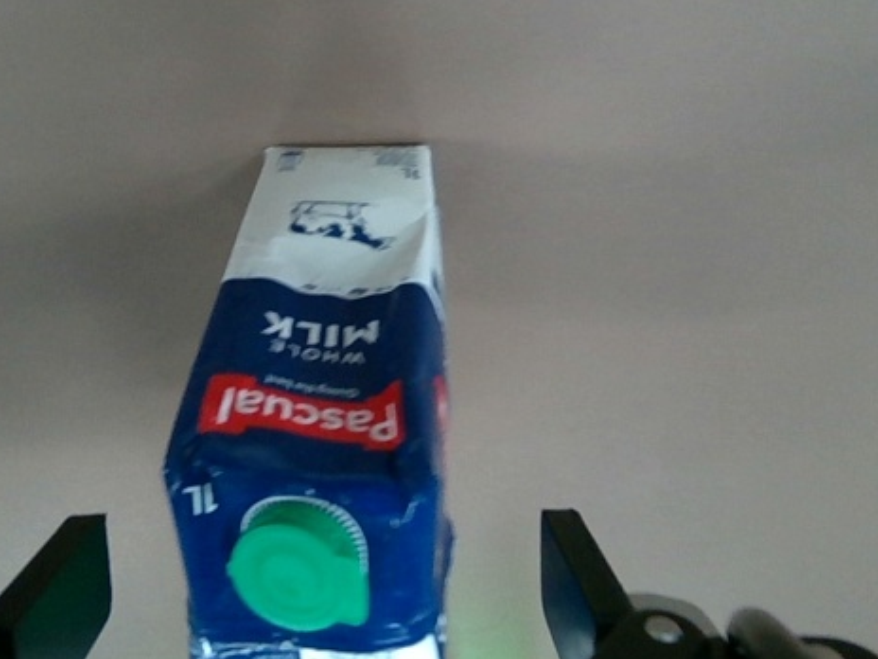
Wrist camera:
Relative to the jaws and in their own frame, the green cap at <299, 561> is 0.6 cm left, 1.2 cm down and 0.5 cm forward.
